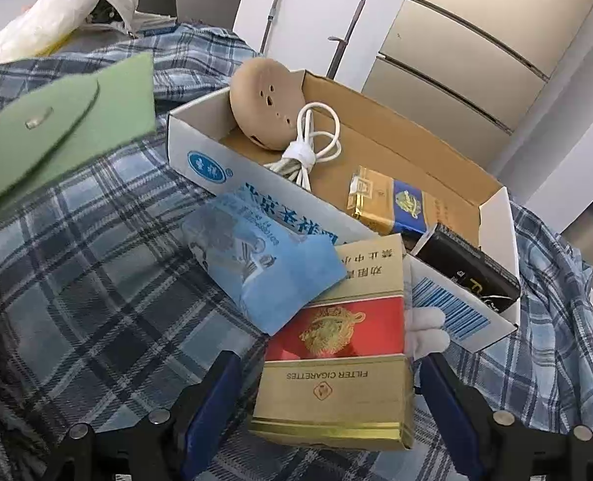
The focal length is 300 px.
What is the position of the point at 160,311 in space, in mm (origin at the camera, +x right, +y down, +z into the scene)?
(-64, 32, 130)

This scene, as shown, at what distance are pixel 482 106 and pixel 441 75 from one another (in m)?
0.17

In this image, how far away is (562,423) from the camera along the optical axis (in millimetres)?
125

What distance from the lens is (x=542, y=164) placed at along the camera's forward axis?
0.93 metres

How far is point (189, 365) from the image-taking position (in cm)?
11.8

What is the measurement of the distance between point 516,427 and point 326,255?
0.09 metres

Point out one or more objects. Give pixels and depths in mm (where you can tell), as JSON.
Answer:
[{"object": "black box", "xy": [468, 263], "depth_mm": 140}, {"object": "open cardboard box", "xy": [211, 120], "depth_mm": 203}, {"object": "white cable", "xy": [310, 145]}, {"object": "blue tissue packet", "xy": [261, 263], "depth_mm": 104}]

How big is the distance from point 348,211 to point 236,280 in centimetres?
10.9

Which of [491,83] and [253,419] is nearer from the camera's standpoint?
[253,419]

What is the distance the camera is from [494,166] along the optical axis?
1332mm

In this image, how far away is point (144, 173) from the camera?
0.613 ft

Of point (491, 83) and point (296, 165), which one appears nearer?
point (296, 165)

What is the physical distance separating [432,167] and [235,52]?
0.975 ft

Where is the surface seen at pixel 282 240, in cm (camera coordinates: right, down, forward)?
(-0.5, 0.0, 10.5)

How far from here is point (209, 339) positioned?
0.421ft

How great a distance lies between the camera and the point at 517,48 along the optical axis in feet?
2.00

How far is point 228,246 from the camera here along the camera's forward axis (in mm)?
120
